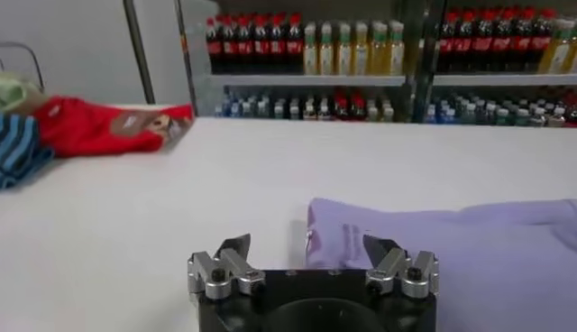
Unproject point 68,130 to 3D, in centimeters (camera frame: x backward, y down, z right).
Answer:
(-51.0, -7.0, -38.2)

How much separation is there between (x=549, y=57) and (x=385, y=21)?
668mm

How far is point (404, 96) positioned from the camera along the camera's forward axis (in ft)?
4.252

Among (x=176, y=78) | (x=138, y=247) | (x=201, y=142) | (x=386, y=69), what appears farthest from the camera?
(x=176, y=78)

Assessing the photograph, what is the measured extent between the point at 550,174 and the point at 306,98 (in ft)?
3.988

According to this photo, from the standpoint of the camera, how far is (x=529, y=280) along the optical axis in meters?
0.257

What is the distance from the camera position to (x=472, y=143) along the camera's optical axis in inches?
19.69

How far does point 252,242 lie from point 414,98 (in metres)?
1.122

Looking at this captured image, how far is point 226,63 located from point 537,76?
1300 mm

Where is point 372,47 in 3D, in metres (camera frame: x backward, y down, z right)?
(-1.253, -0.521, 0.356)

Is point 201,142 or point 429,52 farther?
point 429,52

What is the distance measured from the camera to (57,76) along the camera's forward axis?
6.817ft

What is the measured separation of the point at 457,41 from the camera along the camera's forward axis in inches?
47.25

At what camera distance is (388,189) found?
0.391 metres

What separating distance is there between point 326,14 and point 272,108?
0.540 meters

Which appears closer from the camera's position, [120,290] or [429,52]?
[120,290]

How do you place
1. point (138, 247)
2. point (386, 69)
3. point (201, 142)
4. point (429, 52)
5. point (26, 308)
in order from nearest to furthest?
point (26, 308), point (138, 247), point (201, 142), point (429, 52), point (386, 69)

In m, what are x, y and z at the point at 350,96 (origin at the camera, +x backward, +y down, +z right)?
(-1.434, -0.359, 0.297)

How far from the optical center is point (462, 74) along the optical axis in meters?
1.225

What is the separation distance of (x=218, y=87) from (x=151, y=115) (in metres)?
1.052

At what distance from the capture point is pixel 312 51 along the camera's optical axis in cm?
127.4

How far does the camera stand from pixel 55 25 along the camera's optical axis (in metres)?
1.923

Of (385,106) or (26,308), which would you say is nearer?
(26,308)
